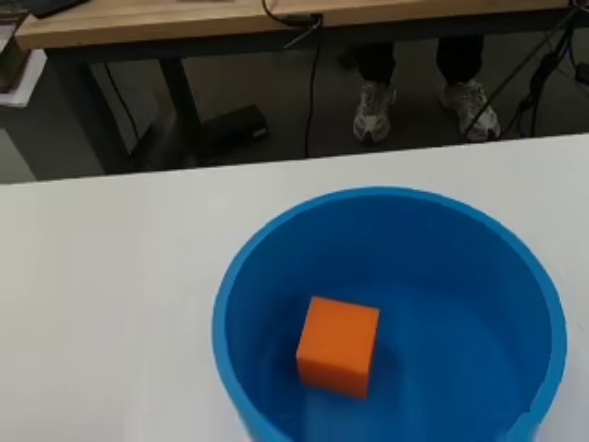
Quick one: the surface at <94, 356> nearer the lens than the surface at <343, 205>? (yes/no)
No

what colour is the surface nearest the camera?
The near surface is white.

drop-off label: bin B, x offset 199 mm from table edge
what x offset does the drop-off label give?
199 mm

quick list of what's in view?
A round blue container with an orange block in it, a white surface, a wooden-topped desk, some cables and someone's shoes.

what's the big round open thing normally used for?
Holding things

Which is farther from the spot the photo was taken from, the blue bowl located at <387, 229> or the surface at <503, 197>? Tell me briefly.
Looks like the surface at <503, 197>.

